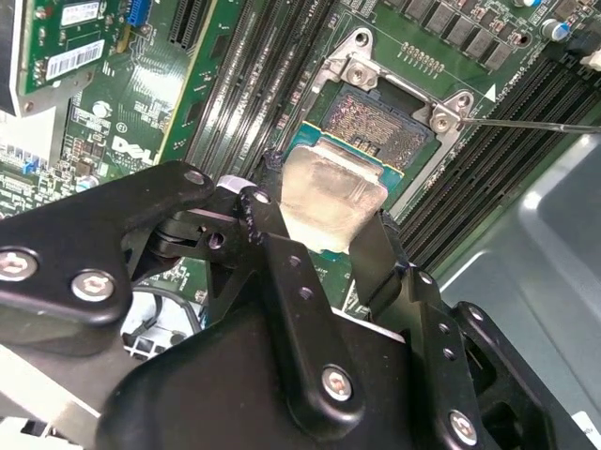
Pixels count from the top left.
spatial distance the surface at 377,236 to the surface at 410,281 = 0.03 meters.
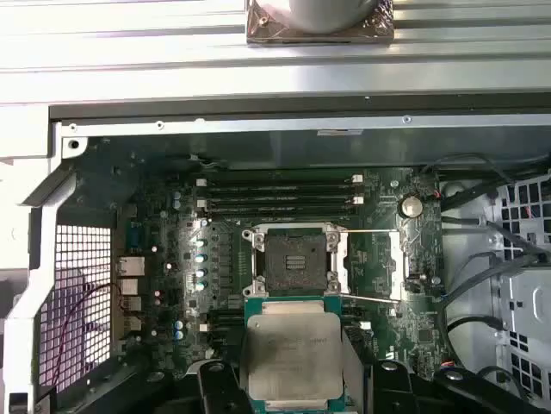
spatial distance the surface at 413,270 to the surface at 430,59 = 0.22 meters.
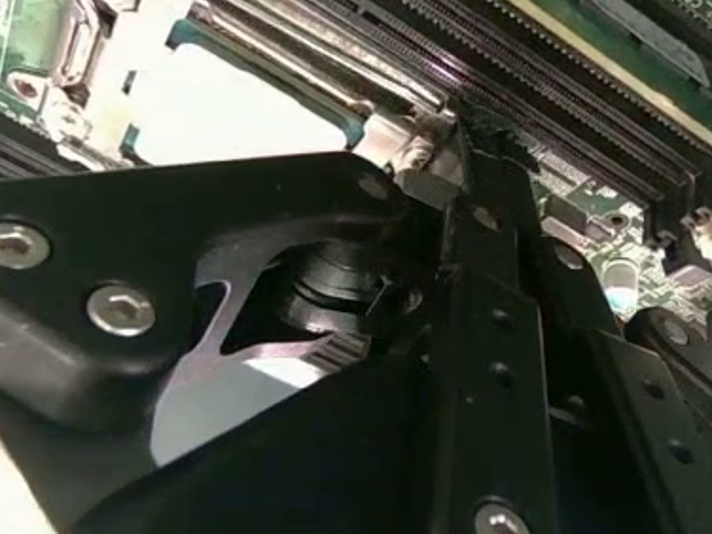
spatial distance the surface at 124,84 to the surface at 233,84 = 0.03 meters.
